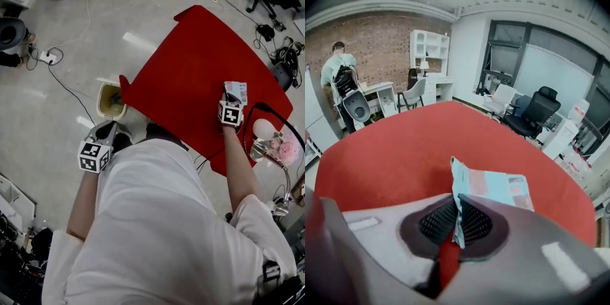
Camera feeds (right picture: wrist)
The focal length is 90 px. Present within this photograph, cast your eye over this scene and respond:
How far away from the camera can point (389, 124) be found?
0.717 ft

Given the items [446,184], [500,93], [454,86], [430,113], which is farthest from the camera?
[454,86]

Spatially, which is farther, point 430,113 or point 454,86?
point 454,86

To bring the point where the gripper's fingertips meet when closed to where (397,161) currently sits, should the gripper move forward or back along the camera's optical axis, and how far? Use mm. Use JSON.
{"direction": "forward", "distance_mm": 38}

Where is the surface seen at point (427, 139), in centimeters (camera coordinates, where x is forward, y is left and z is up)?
(19.5, 6.7, 3.0)

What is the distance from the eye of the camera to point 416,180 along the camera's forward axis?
0.129m

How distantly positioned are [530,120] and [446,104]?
64.87 inches

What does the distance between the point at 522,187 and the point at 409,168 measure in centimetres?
20.2

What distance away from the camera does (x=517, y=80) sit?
5.135 ft

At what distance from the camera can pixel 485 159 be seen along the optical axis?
173 mm

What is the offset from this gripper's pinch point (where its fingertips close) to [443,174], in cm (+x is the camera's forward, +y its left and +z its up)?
(3.4, 1.4, 1.4)

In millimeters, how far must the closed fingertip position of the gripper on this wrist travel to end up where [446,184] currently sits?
24

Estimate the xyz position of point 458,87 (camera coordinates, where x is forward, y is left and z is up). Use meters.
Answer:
(2.374, -0.051, 1.997)

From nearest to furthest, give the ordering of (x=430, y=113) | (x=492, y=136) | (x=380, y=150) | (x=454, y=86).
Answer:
(x=380, y=150) → (x=492, y=136) → (x=430, y=113) → (x=454, y=86)

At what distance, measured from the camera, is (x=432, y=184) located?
128 mm

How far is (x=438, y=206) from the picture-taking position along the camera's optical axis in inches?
2.96

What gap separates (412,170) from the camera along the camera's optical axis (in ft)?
0.457

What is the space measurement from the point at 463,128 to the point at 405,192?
0.654ft

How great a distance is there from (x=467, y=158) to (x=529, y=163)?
5.87 inches

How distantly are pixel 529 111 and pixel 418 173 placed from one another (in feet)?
6.076

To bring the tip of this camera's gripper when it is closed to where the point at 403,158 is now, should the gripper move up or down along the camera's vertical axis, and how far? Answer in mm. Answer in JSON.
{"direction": "up", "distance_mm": 39}

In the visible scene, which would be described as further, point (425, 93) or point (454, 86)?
point (454, 86)

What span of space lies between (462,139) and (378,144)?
198 millimetres

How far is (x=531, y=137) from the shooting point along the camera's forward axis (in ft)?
3.678

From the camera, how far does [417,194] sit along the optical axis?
0.376 feet

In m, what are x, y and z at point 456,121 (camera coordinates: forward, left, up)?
(0.260, 0.004, 0.092)

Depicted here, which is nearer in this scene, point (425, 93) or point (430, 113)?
point (430, 113)
